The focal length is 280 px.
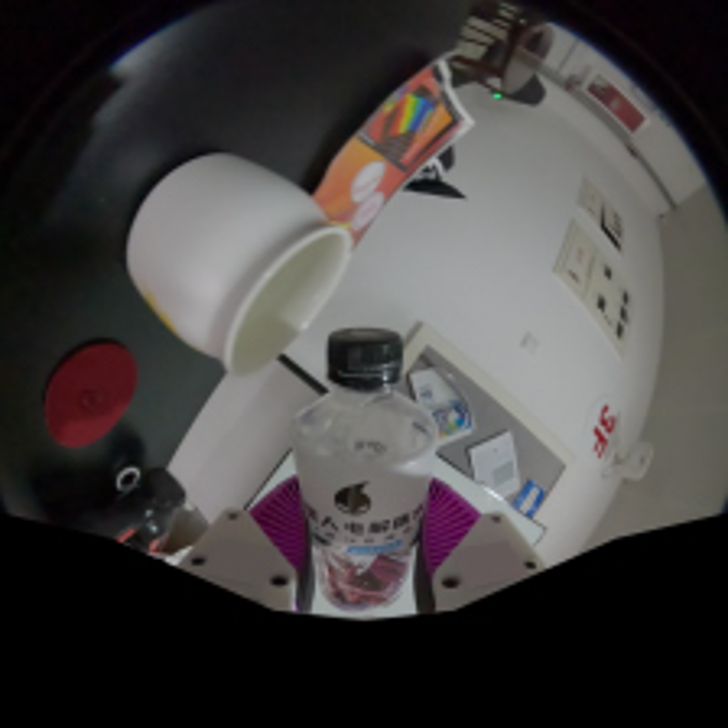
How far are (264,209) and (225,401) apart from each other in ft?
3.561

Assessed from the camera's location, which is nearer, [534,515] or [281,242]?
[281,242]

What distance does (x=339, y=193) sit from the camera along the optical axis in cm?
24.6

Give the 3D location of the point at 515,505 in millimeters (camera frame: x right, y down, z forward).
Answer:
(693, 655, 1051)

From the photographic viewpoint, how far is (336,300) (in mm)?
1058

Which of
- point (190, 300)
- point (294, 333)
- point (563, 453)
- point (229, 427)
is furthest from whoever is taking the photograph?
point (563, 453)

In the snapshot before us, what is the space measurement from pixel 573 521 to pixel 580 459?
411mm

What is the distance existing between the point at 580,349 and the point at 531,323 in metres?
0.364

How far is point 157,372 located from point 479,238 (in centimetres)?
130.2

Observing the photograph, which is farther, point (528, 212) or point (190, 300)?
point (528, 212)

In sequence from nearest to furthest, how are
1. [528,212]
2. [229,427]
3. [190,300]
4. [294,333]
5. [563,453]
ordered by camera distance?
[190,300], [294,333], [229,427], [563,453], [528,212]

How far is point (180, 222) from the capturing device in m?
0.076

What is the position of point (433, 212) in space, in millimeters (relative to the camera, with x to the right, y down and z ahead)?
(310, -671, 1119)

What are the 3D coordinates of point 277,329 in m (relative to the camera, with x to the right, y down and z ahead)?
(-0.047, -0.018, 0.148)

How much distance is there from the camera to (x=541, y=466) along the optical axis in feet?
3.515

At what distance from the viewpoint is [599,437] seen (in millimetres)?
1124

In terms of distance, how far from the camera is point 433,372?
106.1 centimetres

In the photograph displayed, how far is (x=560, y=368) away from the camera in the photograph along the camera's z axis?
3.692 ft

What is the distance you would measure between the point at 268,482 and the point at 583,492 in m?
1.611

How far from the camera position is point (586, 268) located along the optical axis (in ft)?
3.870

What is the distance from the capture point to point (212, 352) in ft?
0.315

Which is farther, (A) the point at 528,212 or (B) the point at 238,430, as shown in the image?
(A) the point at 528,212
